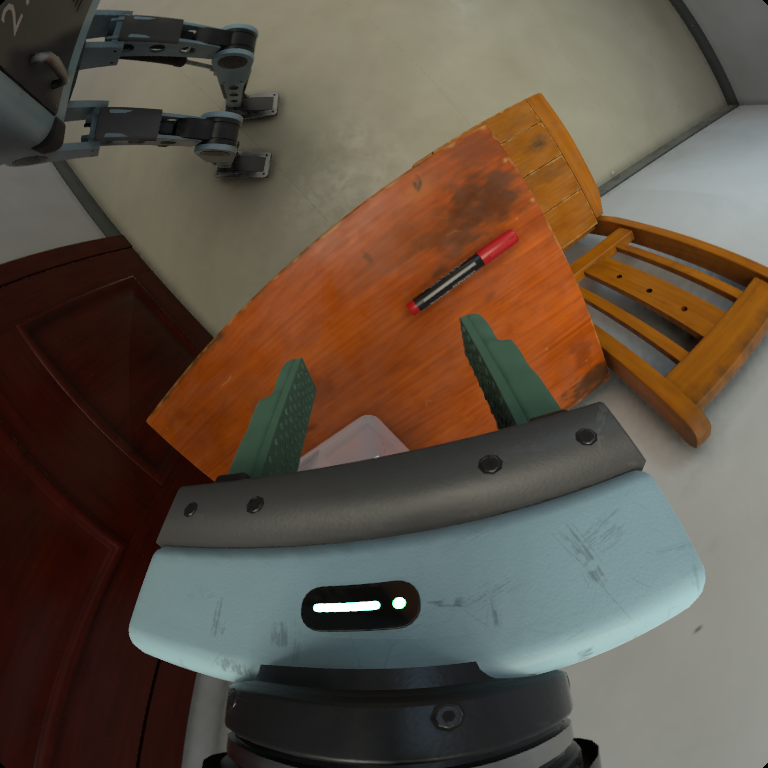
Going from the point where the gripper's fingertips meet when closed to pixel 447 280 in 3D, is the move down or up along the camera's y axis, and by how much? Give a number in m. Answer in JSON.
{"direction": "up", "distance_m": 0.090}

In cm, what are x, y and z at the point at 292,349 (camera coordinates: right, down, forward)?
(-10.2, -3.9, 35.2)

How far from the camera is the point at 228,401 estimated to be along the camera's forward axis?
1.239 feet

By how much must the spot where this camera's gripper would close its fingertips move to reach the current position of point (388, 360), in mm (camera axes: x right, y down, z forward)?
(5, -13, 214)

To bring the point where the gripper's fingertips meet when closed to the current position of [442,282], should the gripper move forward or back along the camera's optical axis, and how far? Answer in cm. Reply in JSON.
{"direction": "forward", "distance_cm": 16.1}

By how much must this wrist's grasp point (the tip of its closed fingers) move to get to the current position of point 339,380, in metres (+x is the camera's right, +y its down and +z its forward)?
(-0.051, 0.010, 0.222)

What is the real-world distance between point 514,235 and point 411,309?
13.4cm

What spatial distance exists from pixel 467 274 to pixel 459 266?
1.2 centimetres

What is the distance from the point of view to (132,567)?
419mm

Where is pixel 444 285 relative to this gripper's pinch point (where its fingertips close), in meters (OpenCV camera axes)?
(0.061, -0.085, 0.161)

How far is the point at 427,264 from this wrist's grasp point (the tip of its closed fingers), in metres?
0.204

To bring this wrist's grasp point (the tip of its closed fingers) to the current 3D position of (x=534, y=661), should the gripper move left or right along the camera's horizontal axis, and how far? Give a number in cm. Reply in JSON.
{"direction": "right", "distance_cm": 2.0}

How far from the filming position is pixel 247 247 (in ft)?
3.229

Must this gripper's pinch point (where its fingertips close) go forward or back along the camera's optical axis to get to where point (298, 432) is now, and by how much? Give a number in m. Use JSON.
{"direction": "back", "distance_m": 0.025}

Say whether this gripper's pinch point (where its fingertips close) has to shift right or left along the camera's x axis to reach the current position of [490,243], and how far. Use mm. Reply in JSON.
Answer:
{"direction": "right", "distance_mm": 109}

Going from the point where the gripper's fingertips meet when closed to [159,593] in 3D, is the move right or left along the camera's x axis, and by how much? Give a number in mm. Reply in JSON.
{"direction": "left", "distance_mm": 47}

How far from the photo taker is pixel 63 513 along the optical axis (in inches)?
14.00

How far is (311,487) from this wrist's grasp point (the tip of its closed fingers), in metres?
0.095

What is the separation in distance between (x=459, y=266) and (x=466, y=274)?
0.036 ft

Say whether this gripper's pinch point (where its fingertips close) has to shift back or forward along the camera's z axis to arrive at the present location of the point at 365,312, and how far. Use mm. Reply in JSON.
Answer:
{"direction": "forward", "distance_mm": 186}
